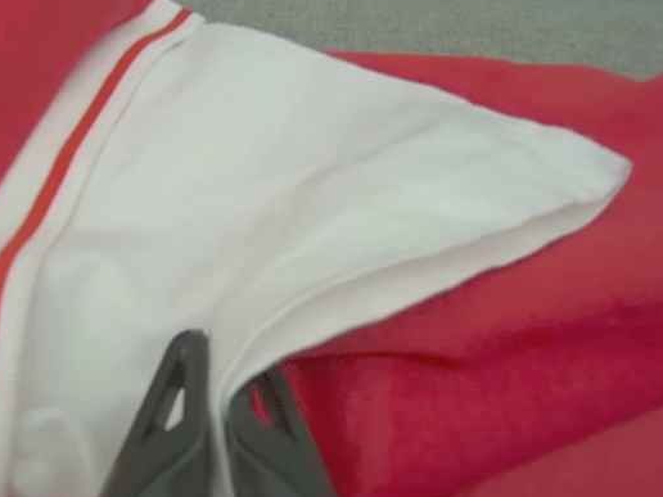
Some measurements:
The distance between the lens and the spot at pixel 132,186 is 5.9 in.
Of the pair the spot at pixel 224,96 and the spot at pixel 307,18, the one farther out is the spot at pixel 307,18.
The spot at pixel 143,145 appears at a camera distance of 6.3 in.
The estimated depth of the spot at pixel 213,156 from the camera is 6.3 in.
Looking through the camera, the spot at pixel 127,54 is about 7.1 in away.
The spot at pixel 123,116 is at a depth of 6.5 in.
